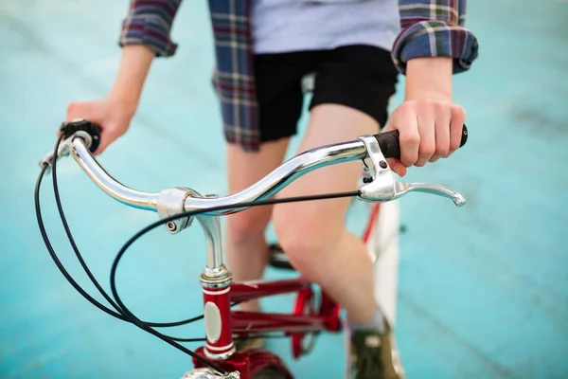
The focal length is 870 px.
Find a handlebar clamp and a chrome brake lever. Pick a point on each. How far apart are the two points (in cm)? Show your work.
Handlebar clamp: at (174, 207), depth ≈ 107.1 cm
Chrome brake lever: at (392, 186), depth ≈ 101.8 cm
Offset in the image plane ≈ 26.3 cm
Depth offset = 107.1 - 101.8 = 5.3 cm
Straight-line distance = √(offset in the image plane² + depth offset²) = √(26.3² + 5.3²) = 26.8 cm
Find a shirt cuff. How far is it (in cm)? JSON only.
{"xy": [435, 45], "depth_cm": 119.0}
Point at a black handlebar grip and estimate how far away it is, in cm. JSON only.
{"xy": [395, 146], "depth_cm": 107.0}
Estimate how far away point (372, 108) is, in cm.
151.3
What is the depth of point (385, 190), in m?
1.016
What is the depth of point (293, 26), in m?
1.600
